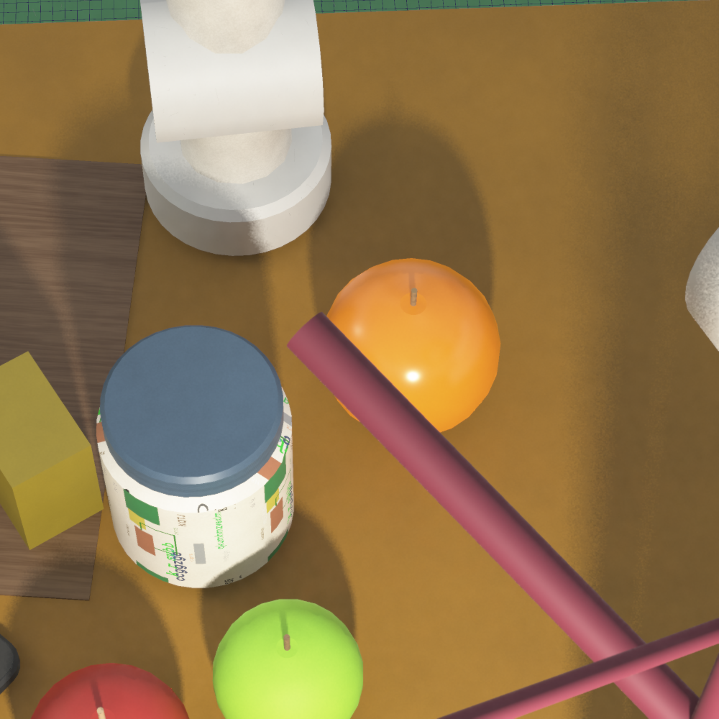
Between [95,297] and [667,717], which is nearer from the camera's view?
[667,717]

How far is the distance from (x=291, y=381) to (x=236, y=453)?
13.2cm

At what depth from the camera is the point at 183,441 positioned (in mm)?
796

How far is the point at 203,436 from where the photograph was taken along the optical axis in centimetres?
79.7

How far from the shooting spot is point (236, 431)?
799 millimetres

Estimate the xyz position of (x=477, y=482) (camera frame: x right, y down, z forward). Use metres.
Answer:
(0.030, 0.031, 0.521)

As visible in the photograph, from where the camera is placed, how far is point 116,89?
39.54 inches

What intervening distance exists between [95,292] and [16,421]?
117 mm

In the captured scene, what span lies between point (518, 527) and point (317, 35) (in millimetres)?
394

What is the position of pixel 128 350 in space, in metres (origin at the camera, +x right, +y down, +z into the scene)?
(-0.092, -0.004, 0.818)

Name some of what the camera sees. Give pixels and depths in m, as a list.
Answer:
- jar [197,456]: 0.793 m

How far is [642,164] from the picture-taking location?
986mm

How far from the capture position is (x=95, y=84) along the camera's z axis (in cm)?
100.6

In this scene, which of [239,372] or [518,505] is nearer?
[239,372]

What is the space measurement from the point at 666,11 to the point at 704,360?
204mm

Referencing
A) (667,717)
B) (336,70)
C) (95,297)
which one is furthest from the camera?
(336,70)

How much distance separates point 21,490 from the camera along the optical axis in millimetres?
833

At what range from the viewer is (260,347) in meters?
0.930
